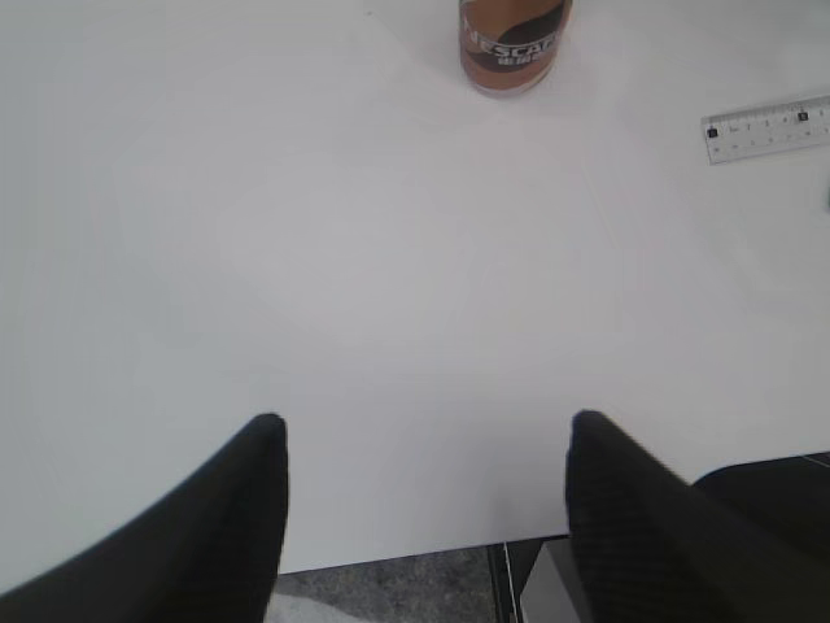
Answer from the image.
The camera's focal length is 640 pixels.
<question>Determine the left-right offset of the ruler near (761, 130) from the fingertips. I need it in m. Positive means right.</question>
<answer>0.199</answer>
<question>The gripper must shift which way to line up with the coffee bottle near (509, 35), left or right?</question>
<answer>right</answer>
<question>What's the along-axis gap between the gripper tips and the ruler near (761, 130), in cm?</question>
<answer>28.7</answer>
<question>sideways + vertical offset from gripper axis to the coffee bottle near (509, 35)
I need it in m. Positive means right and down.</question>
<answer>0.042, -0.077</answer>
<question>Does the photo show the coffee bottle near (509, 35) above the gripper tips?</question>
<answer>yes</answer>
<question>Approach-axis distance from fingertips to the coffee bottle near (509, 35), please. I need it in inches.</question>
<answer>9.4</answer>
